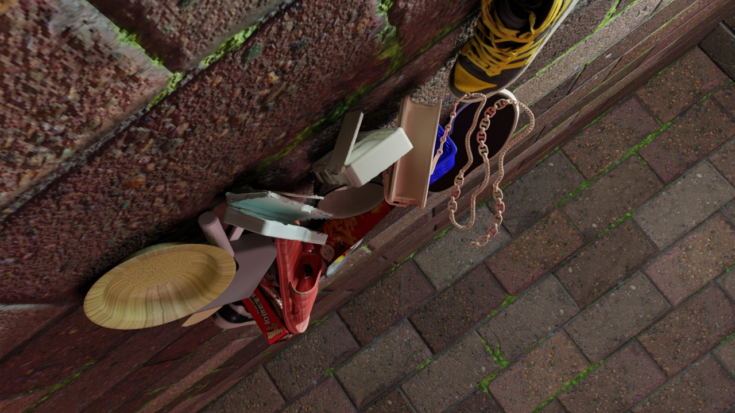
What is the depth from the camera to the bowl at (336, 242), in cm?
105.4
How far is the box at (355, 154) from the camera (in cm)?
67.9
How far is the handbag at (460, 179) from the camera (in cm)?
75.3
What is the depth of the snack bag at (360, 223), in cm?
91.1
